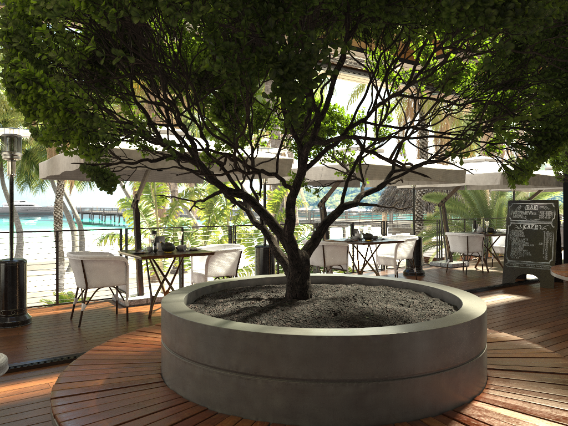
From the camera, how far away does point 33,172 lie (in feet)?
106

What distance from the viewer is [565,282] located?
8.37 meters

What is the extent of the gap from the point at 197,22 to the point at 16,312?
5.18 metres

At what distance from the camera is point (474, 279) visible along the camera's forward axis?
28.5 feet

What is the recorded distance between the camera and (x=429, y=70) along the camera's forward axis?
1.94 metres

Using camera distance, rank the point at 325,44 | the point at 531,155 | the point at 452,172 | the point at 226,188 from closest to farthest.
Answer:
the point at 325,44 → the point at 531,155 → the point at 226,188 → the point at 452,172

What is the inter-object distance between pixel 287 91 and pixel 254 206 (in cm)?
130

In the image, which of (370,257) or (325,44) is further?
(370,257)

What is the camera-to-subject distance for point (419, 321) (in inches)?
82.7

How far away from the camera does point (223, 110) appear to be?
3.59 m

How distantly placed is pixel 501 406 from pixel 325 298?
35.2 inches

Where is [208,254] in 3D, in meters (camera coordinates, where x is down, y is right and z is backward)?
(0.61, -0.91, -5.94)

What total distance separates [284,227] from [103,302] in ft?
16.7

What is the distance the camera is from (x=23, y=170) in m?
32.3

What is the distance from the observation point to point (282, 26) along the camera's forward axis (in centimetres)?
125

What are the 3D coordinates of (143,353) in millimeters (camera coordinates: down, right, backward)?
(805, -752, -2640)

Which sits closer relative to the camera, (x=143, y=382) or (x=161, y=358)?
(x=143, y=382)

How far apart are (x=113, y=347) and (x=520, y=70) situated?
2.62 metres

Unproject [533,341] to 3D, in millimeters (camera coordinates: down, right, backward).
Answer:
(1328, 2403, -4739)

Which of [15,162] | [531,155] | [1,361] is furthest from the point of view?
[15,162]

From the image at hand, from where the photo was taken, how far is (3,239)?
5438cm

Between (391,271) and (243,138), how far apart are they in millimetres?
6829

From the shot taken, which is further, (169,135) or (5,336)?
(169,135)
